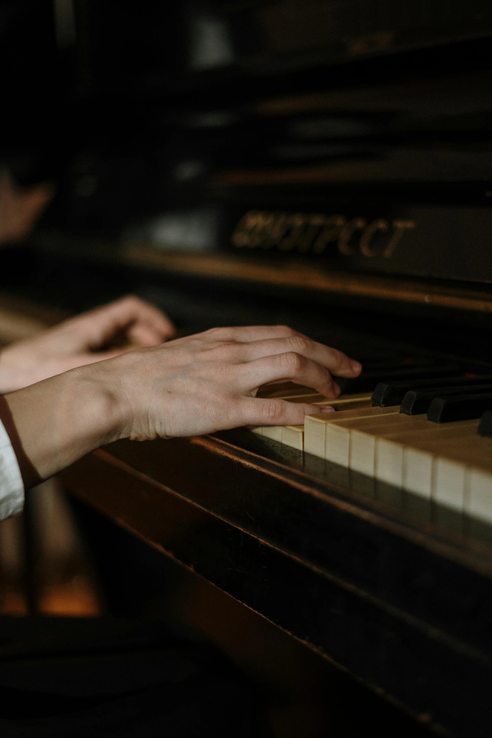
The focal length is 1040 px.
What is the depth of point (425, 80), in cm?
84.7
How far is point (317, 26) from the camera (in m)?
0.906
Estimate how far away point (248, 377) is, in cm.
63.7
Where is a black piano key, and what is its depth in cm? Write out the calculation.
Location: (394, 376)
Edges: (338, 383), (459, 368)
Apparent size = √((459 - 338)² + (383 - 368)²) = 122 px
Actual size ≈ 8.0 cm
Distance = focal length · actual size / apparent size = 1040 · 8.0 / 122 = 68.2 cm
